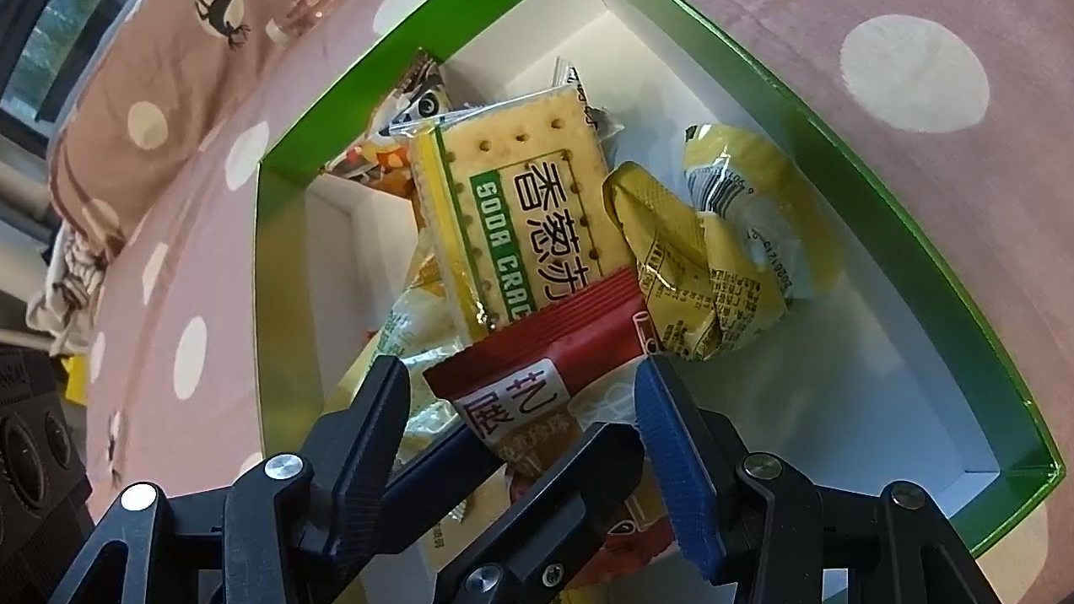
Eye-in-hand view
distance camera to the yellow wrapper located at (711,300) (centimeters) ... 13
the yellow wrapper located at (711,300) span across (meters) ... 0.03
